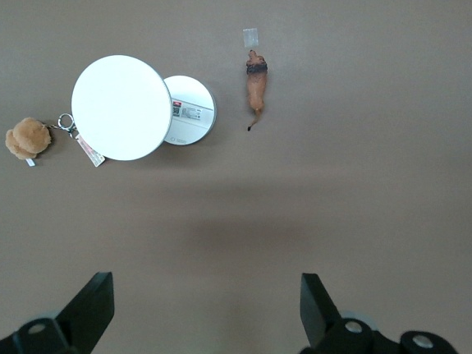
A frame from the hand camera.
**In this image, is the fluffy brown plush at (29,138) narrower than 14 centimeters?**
yes

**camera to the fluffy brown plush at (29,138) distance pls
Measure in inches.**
Roughly 22.2 inches.

